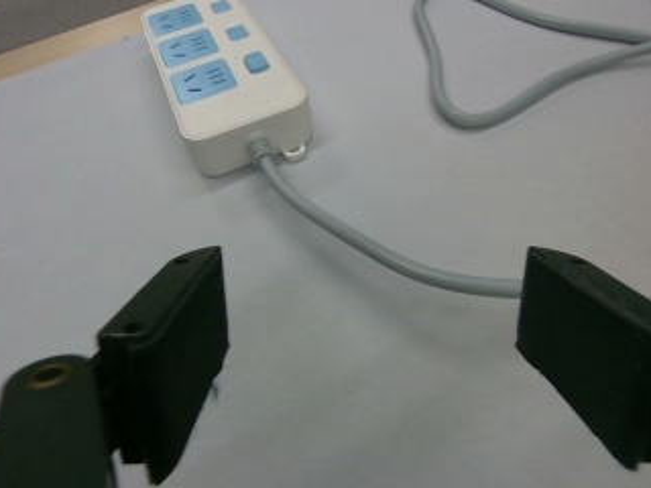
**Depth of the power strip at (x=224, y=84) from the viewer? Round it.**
Approximately 25 cm

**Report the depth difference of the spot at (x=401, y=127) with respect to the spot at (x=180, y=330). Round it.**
Approximately 18 cm

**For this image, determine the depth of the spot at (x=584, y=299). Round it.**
Approximately 8 cm

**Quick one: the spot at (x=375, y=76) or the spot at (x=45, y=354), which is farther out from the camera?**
The spot at (x=375, y=76)

